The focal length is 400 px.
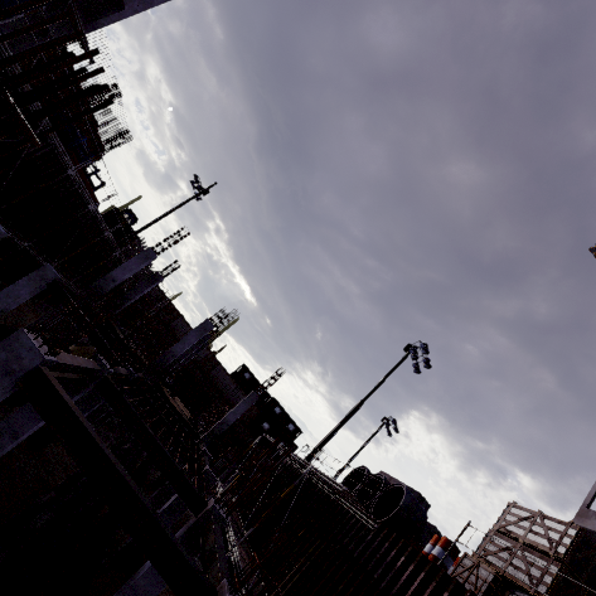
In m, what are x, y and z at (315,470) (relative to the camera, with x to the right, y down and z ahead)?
(0.71, 6.78, 16.97)

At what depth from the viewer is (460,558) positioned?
11152 millimetres

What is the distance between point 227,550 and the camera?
68.5ft

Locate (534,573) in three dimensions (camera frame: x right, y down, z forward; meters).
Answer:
(5.27, 6.04, 9.56)

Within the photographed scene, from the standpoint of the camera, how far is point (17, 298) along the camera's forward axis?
50.2 feet

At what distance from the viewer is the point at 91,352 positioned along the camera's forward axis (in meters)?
22.0

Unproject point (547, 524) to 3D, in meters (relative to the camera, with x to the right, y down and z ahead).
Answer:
(6.03, 5.38, 10.27)

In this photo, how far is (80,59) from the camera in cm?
218

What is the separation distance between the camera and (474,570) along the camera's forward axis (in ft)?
34.8

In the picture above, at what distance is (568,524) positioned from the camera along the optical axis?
32.0 feet

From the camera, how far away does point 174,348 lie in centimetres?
2107

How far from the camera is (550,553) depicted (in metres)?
9.52
